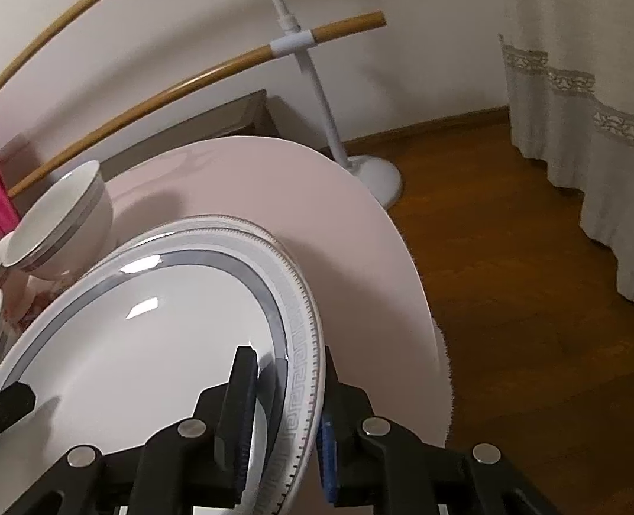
Is it more than 2000 millimeters from the camera to point column 586, row 259?
Answer: no
Please tell me the depth of point column 246, row 101 as seen from the camera.
Answer: Roughly 1295 millimeters from the viewpoint.
Find which of point column 350, row 89 and point column 220, row 345 lies farther from the camera.
Answer: My answer is point column 350, row 89.
What depth does the camera see point column 575, row 212 at?
Answer: I'd say 942 millimeters.
depth of point column 132, row 178
Answer: About 398 millimeters from the camera.
